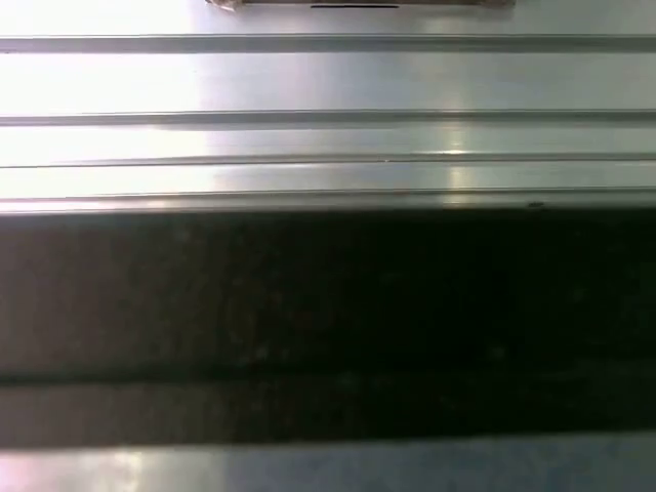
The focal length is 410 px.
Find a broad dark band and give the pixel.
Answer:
(328, 297)

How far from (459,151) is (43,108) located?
208 mm

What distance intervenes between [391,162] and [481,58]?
2.78 inches

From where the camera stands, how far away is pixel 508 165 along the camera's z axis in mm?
207

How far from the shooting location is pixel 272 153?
203 mm

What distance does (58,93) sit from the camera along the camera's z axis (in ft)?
0.648

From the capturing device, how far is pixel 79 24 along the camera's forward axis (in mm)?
197

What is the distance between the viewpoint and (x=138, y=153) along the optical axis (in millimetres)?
201

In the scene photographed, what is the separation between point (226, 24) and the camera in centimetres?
20.0

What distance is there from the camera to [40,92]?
197 mm

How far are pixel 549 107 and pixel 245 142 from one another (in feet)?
0.513

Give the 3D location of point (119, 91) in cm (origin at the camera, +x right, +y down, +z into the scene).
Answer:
(-10.2, -7.8, 19.9)

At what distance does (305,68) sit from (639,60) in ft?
0.568

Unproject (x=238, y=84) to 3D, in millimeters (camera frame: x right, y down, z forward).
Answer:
(-43, -82, 201)

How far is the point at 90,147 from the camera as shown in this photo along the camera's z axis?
0.656 feet
